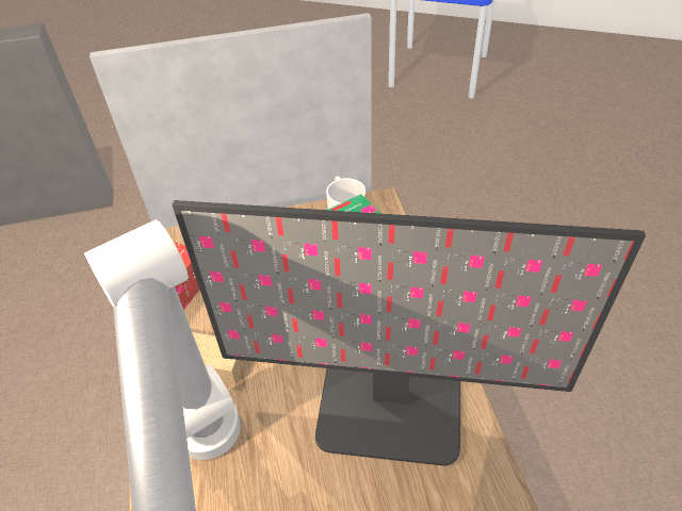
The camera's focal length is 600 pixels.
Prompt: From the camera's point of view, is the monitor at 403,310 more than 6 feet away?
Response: No

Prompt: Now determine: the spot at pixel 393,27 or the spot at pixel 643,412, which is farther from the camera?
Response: The spot at pixel 393,27

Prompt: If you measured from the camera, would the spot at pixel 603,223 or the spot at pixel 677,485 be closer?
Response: The spot at pixel 677,485

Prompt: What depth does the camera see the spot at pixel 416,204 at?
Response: 7.5 feet

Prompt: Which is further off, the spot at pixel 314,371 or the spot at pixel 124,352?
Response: The spot at pixel 314,371

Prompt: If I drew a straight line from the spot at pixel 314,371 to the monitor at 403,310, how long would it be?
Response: 1.0 feet

